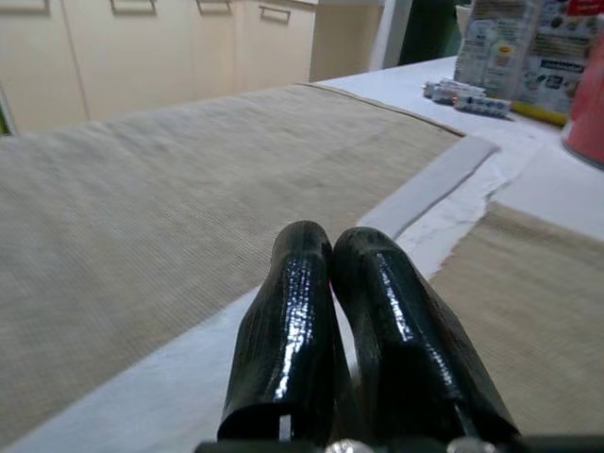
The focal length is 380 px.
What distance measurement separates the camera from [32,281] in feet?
0.380

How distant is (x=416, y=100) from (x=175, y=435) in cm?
34.3

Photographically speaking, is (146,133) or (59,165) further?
(146,133)

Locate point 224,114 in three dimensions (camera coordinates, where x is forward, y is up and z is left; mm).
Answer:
(259, 72, 55)

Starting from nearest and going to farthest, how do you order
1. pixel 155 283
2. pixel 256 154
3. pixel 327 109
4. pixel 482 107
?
pixel 155 283, pixel 256 154, pixel 327 109, pixel 482 107

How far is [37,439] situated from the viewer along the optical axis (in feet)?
0.262

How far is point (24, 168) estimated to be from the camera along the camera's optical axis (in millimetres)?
169

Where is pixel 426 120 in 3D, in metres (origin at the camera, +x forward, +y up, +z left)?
(0.301, 0.079, -0.096)

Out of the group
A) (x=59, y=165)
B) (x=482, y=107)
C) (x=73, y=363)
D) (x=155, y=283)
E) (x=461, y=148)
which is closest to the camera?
(x=73, y=363)

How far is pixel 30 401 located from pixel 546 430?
0.404 ft

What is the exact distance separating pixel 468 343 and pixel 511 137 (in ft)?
0.905

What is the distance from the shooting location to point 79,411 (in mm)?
85

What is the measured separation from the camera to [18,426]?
0.268 ft

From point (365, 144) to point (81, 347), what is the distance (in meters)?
0.194

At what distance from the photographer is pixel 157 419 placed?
3.38 inches

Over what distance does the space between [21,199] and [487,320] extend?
17.9 cm

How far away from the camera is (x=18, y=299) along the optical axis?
0.110 meters

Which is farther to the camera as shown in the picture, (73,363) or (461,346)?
(73,363)

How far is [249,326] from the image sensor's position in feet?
0.253

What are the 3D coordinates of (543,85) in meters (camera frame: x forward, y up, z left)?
(0.335, 0.118, -0.211)

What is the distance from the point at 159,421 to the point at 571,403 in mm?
105

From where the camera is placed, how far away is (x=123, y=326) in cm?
10.6

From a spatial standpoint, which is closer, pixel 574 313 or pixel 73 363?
pixel 73 363
